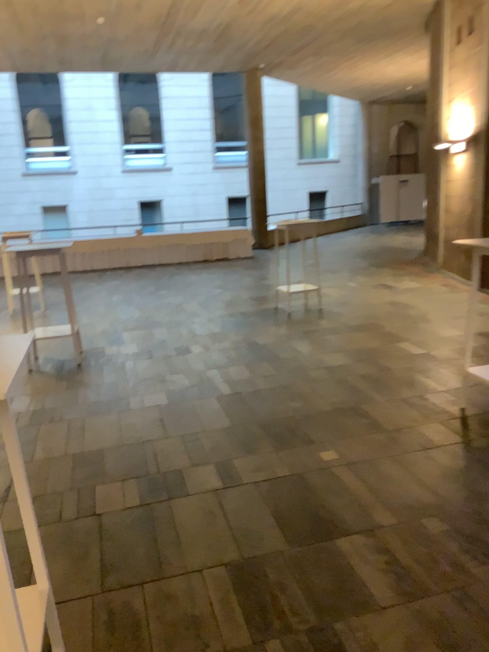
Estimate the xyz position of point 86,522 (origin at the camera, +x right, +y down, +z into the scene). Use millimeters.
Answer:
(-771, 1000, 2654)

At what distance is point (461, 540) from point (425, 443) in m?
0.93

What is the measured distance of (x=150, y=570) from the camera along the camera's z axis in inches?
91.0

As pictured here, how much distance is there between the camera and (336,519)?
2600 mm

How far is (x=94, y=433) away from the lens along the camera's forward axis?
3.68 m

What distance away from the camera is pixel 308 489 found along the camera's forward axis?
2.88m

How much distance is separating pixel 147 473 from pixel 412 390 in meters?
2.13

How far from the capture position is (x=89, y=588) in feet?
7.27

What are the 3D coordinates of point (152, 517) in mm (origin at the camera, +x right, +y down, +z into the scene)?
(-451, 987, 2686)

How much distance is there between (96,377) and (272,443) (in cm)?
200

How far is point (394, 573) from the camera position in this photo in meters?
2.22

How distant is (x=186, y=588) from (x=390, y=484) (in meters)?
1.24

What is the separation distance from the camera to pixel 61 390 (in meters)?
4.48

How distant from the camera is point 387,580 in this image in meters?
2.18

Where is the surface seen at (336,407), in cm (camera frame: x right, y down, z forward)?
(67, 64, 390)

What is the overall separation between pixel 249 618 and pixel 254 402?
6.87 ft

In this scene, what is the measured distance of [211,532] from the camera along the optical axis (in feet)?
8.36
